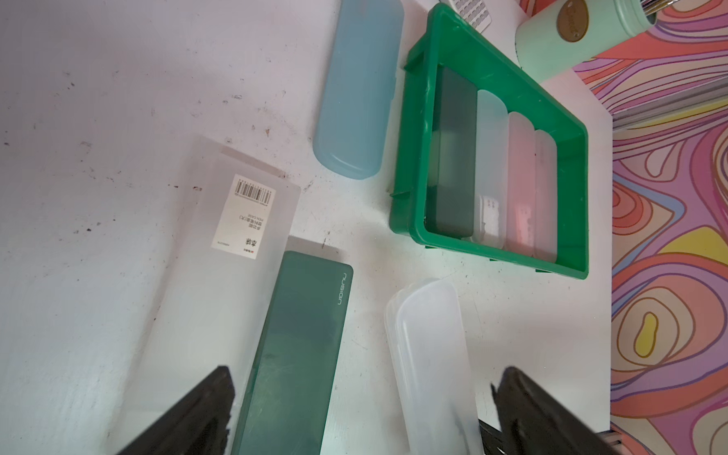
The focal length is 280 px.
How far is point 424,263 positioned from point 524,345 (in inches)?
9.76

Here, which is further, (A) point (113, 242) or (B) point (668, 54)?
(B) point (668, 54)

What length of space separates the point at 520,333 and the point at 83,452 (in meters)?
0.50

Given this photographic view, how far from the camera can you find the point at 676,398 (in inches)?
22.10

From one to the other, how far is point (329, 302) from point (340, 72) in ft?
0.70

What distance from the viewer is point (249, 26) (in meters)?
0.25

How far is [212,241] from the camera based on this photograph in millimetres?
201

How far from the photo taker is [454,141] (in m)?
0.34

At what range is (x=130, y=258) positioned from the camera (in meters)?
0.20

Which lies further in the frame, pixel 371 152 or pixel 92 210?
pixel 371 152

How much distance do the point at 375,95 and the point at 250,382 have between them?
27.9cm

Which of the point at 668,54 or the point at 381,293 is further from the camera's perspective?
the point at 668,54

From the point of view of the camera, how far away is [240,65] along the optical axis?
24.3 centimetres

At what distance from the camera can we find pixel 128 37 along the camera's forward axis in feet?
0.67

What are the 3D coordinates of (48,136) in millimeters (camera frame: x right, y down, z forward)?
(-205, -55, 178)

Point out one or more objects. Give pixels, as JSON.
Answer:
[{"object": "clear case", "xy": [225, 241]}]

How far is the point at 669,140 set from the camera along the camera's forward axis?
665mm

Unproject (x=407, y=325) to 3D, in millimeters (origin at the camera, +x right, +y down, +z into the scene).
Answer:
(38, 81, 243)
